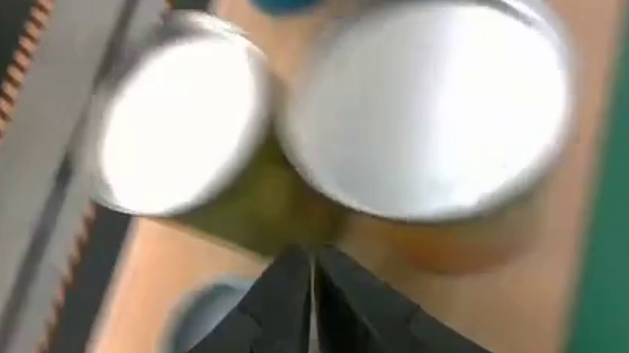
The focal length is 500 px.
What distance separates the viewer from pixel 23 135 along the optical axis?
5.288ft

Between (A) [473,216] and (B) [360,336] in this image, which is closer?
(B) [360,336]

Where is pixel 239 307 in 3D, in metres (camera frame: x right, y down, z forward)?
(-0.011, 0.020, 0.074)

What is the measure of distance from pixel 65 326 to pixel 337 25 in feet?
4.733

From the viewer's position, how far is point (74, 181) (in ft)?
4.812

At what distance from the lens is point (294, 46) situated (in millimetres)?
259

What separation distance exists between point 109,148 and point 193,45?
1.68 inches

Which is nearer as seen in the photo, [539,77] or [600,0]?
[539,77]

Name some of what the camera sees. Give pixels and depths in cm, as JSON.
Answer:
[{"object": "cans", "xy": [432, 92], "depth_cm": 12.2}]

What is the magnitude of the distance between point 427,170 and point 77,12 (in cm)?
192.2

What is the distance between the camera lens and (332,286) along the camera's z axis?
8.4 cm

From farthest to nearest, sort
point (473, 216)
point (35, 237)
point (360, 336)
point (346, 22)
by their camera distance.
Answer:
point (35, 237)
point (346, 22)
point (473, 216)
point (360, 336)

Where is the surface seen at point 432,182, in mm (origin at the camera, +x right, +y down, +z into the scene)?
(26, 1, 116)

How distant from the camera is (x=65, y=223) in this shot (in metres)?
1.427

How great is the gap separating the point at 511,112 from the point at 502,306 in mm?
102

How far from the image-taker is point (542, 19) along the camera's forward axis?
11.8cm

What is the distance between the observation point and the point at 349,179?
12.3 cm

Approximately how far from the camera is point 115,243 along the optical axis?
4.378ft
